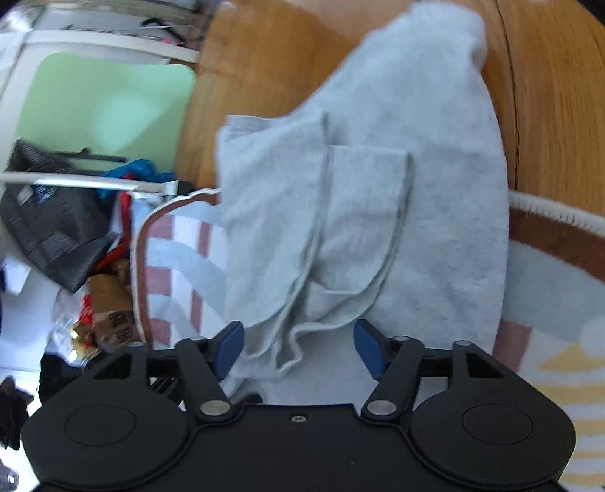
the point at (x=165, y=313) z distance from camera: 57 cm
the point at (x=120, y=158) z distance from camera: 66 cm
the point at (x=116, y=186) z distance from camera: 56 cm
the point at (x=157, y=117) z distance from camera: 70 cm
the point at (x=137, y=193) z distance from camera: 58 cm
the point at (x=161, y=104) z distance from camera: 69 cm
